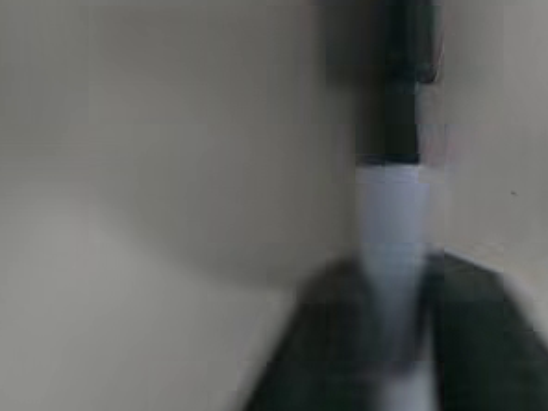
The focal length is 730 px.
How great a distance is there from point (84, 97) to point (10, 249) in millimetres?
24

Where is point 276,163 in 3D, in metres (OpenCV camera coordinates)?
(0.001, -0.006, 0.097)

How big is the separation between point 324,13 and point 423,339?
44 millimetres

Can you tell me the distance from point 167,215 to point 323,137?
24 millimetres

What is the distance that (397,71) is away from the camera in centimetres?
9.0

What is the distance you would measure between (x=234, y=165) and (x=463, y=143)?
31 millimetres

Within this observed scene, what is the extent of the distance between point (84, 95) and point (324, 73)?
3.3 cm

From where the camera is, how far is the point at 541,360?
7.1 cm

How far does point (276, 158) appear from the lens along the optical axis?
0.319 ft

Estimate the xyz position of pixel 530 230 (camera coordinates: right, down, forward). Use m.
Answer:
(0.035, 0.003, 0.096)

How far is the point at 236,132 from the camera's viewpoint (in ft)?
0.32

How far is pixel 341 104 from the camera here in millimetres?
95

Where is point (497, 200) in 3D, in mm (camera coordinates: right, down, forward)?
(30, -1, 96)

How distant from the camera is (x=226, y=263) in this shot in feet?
0.33

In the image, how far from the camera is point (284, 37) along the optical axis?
3.77 inches

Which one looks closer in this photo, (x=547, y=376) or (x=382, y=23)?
(x=547, y=376)

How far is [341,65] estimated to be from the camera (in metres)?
0.09

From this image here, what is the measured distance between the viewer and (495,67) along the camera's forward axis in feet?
0.31

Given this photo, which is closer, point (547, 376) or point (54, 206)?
point (547, 376)
